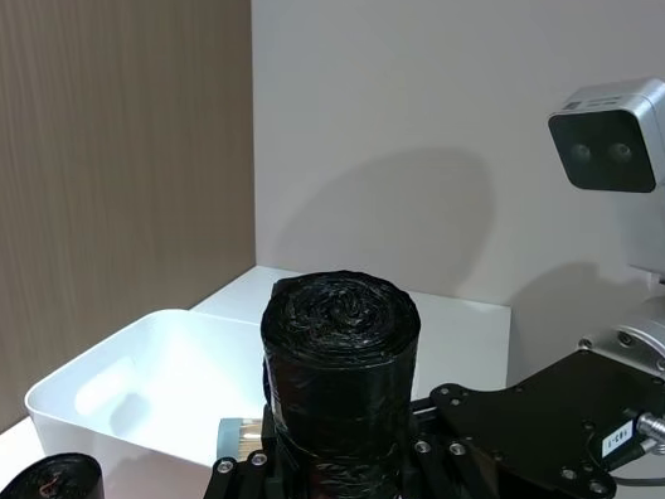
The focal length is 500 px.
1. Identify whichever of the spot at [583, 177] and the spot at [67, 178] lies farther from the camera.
the spot at [67, 178]
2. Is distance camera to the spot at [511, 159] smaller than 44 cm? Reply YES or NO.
NO
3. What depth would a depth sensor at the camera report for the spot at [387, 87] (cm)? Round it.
~81 cm
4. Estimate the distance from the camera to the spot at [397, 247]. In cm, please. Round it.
~89 cm
